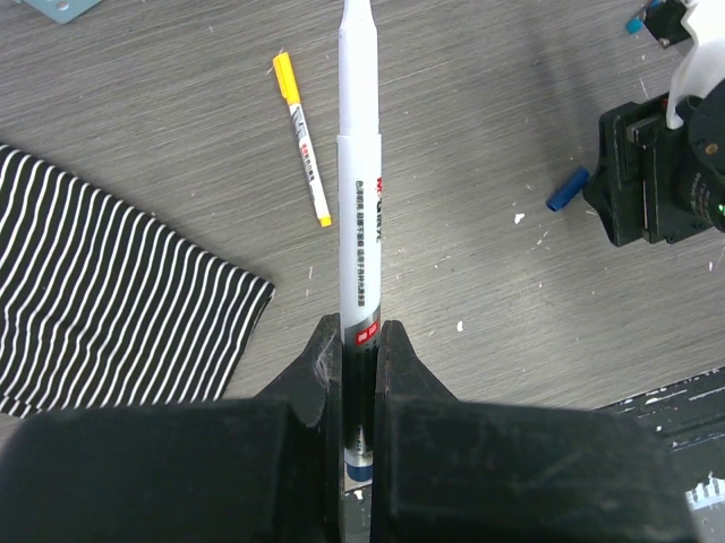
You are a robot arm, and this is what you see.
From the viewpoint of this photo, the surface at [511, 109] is 37.1 cm away.
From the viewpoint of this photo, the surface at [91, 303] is 36.0 cm away.
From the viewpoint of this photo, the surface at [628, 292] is 39.5 cm away.
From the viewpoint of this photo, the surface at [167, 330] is 36.6 cm away.
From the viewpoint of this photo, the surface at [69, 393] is 36.6 cm away.
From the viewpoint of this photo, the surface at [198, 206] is 36.6 cm away.
